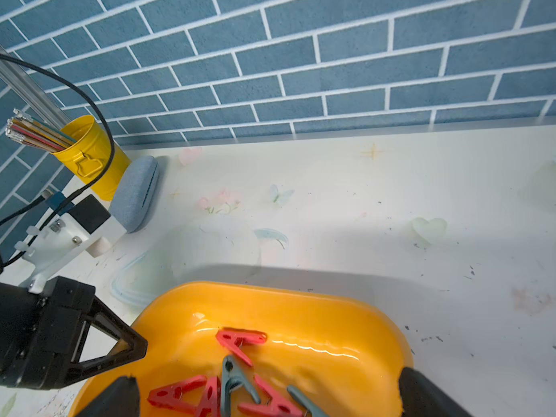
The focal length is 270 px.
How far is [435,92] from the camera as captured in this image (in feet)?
1.312

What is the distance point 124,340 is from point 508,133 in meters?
0.491

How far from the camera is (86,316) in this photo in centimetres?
19.2

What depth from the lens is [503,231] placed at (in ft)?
0.979

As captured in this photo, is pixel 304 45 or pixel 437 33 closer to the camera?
pixel 437 33

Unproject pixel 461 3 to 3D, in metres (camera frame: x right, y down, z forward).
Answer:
(0.198, -0.207, 0.326)

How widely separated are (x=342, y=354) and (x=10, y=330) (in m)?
0.258

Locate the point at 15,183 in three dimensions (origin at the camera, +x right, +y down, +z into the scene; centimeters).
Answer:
(-57.2, -5.0, 55.4)

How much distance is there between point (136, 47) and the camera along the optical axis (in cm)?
45.8

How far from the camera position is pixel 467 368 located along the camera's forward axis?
0.234m

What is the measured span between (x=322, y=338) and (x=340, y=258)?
100 millimetres

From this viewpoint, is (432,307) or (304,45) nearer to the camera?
(432,307)

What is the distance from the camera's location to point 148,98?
535 mm

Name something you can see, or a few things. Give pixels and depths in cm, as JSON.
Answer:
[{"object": "tall yellow pencil cup", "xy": [89, 155], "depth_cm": 44.6}]

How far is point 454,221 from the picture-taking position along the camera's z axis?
31.9cm

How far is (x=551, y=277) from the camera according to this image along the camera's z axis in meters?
0.262

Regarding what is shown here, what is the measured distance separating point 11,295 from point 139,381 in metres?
0.136

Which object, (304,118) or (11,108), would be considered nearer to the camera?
(304,118)
